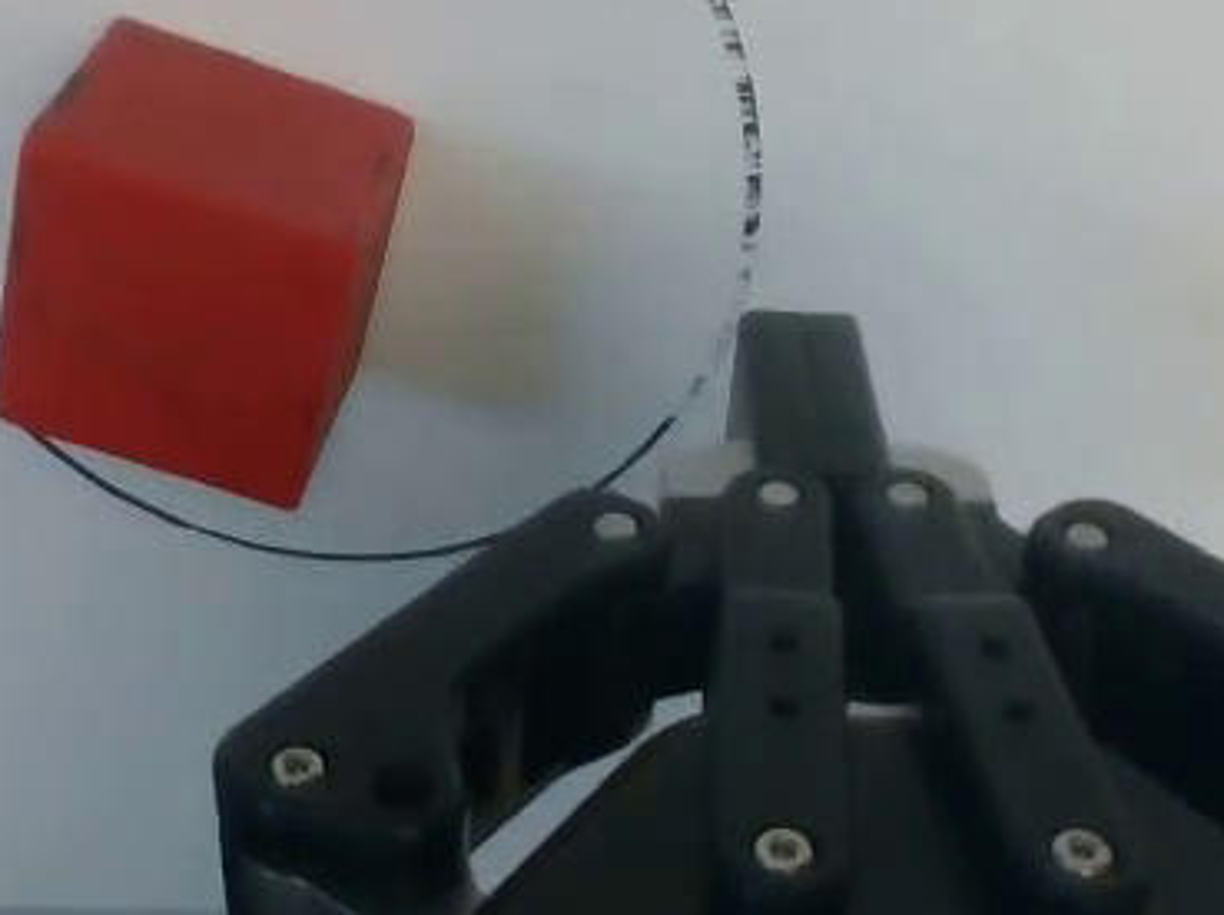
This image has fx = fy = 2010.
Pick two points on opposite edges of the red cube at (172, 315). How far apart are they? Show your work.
Physical size ≈ 6.7 cm
Edge pixels: (130, 458), (248, 60)
Size in the image = √((248 − 130)² + (458 − 60)²) = 415 px
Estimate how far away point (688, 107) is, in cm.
32.1
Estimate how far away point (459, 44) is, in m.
0.320
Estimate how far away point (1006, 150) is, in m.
0.320
